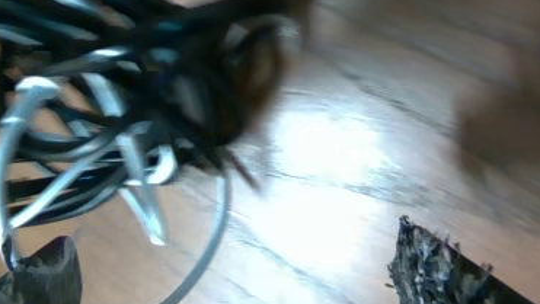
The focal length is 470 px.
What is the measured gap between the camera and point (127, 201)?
0.165 metres

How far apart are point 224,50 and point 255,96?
15mm

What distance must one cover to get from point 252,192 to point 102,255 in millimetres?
83

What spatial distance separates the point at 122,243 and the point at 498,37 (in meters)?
0.141

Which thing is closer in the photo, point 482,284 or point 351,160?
point 482,284

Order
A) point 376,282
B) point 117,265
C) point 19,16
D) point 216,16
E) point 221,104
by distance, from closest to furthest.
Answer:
point 19,16 → point 216,16 → point 221,104 → point 376,282 → point 117,265

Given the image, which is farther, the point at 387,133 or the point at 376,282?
the point at 376,282

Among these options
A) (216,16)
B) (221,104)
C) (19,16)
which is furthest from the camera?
(221,104)

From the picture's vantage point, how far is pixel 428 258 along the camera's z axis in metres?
0.088

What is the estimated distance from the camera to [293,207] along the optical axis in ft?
0.445

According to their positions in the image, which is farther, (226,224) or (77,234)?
(77,234)

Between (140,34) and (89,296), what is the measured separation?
158 millimetres

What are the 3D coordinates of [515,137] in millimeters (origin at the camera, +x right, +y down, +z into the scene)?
(51, -3, 103)

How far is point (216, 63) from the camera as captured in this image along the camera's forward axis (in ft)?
0.360

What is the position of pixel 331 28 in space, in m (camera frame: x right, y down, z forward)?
(0.014, -0.028, 0.107)

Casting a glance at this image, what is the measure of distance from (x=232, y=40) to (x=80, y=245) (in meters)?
0.120

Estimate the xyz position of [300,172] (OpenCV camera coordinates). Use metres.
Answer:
(0.008, 0.005, 0.129)

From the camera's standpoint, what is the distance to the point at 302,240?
140mm

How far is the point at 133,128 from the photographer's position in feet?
0.315

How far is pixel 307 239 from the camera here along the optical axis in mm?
139

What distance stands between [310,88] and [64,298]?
0.071m

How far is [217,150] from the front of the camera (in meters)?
0.137

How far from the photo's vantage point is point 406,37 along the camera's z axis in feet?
0.333
